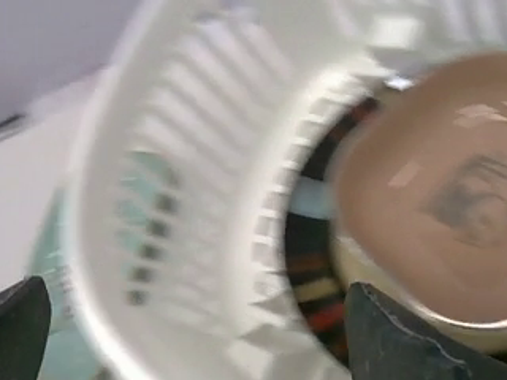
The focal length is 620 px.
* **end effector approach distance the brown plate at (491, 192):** 0.150 metres
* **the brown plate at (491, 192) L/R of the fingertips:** right
